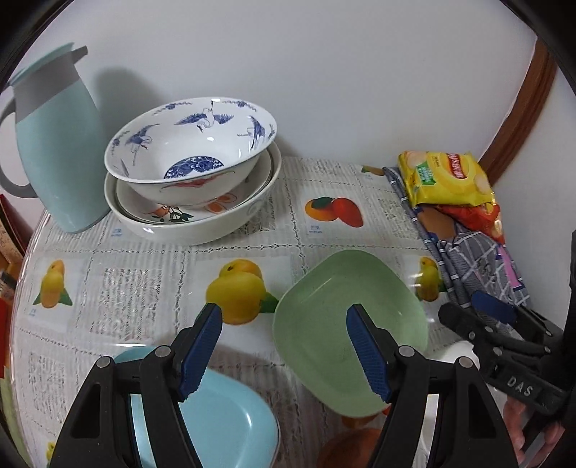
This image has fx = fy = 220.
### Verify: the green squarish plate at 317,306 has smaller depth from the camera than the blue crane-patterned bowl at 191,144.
yes

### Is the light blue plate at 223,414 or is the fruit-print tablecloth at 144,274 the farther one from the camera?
fruit-print tablecloth

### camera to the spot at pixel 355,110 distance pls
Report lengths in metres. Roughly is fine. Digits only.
0.29

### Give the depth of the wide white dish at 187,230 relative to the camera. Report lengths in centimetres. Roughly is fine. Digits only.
17

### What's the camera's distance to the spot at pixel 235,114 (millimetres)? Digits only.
231

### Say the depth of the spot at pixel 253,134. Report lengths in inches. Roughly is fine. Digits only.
9

